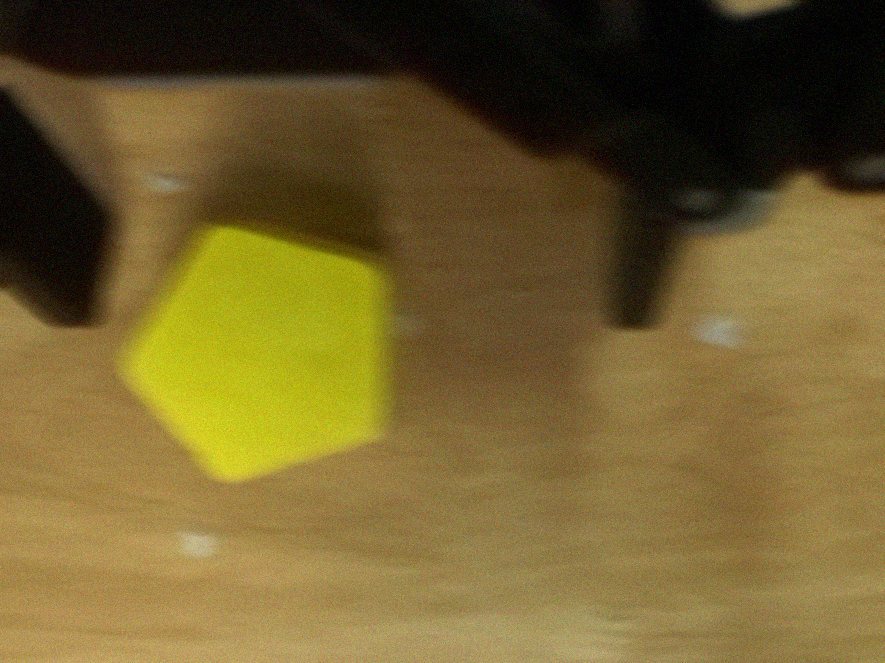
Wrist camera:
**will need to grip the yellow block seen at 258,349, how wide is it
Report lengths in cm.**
around 3.8cm

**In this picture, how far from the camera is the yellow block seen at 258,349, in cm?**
around 14.1cm

